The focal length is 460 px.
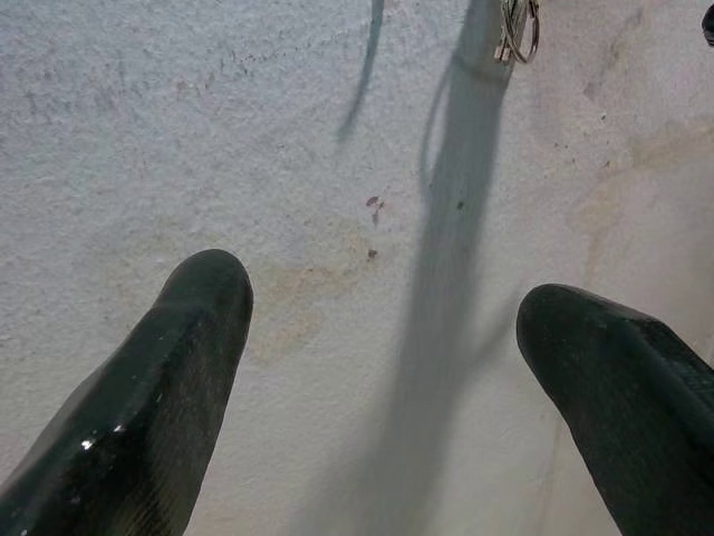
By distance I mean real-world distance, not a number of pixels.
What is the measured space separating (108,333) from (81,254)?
0.107ft

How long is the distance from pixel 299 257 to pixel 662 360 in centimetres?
14.4

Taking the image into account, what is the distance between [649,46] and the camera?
0.241 metres

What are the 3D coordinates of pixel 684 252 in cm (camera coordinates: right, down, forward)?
(26.7, -0.8, 37.1)

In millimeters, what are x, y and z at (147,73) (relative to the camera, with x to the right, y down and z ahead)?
(-63, -57, 136)

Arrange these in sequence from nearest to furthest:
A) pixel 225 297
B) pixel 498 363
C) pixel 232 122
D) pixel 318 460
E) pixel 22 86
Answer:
pixel 225 297 < pixel 22 86 < pixel 232 122 < pixel 318 460 < pixel 498 363

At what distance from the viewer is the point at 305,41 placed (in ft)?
0.507

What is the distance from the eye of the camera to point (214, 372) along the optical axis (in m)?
0.078

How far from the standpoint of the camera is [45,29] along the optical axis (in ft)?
0.394

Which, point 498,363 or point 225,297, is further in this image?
point 498,363

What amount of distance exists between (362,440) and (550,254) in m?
0.161

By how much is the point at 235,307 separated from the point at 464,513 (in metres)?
0.370

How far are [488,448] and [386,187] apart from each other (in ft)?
0.820

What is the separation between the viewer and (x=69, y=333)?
0.158 meters

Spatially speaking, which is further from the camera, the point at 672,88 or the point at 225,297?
the point at 672,88

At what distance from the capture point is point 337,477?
0.896 ft

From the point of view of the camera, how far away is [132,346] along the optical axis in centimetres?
6.5

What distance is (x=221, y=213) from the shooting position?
6.55 inches

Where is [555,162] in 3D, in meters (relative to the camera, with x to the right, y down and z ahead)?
(0.105, -0.054, 0.245)

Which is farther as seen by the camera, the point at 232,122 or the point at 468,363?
the point at 468,363

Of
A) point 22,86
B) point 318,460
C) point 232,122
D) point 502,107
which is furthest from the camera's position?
point 318,460

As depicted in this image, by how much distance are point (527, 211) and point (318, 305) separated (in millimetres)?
129

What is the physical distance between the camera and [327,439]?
253mm
